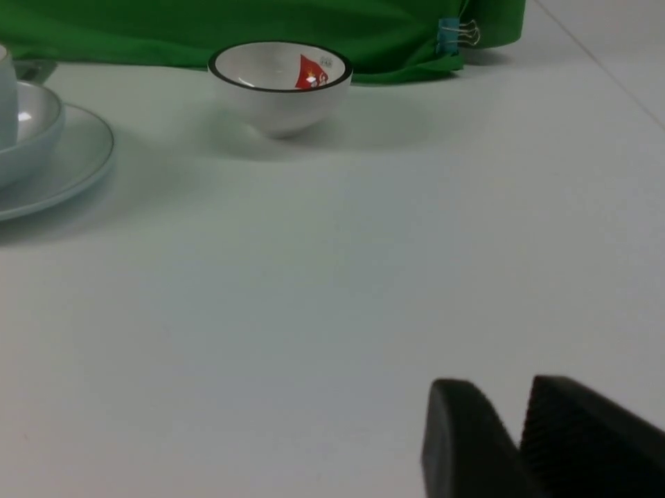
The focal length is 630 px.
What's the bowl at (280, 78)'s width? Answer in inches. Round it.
4 inches

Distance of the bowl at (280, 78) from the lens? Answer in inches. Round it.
21 inches

